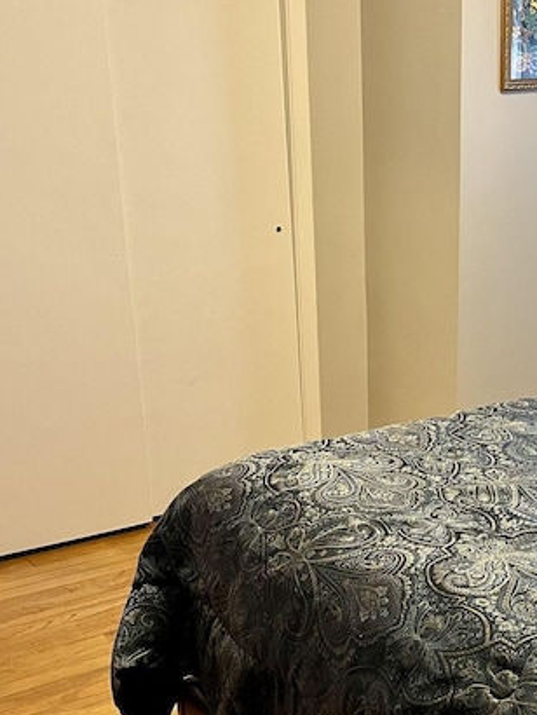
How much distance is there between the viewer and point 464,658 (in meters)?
1.21

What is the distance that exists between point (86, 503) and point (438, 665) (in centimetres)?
230

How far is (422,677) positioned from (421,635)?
0.19 feet

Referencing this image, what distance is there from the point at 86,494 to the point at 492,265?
1.44 meters

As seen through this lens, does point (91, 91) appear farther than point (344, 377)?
No

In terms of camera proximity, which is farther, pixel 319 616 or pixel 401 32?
pixel 401 32

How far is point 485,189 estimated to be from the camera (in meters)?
3.17

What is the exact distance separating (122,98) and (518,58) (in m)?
1.15

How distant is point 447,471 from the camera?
1711mm

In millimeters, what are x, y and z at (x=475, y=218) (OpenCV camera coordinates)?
(613, -410, 3176)

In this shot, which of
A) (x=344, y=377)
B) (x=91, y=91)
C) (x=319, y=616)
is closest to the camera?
(x=319, y=616)

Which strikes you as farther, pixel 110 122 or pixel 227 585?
pixel 110 122

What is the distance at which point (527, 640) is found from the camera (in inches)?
47.1

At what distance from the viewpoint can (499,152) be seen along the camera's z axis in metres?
3.17

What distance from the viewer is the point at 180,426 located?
3.51m

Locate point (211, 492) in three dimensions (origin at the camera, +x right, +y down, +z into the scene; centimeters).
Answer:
(-9, 23, 180)

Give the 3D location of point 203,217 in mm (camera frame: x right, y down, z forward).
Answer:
(-198, -431, 3405)

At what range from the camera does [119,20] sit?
319 centimetres

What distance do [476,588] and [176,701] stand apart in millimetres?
842

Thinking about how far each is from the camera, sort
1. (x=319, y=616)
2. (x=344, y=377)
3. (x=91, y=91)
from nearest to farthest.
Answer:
(x=319, y=616) → (x=91, y=91) → (x=344, y=377)

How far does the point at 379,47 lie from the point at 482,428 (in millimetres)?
1865

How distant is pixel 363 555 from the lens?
145cm

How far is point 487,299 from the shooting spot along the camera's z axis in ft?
10.7
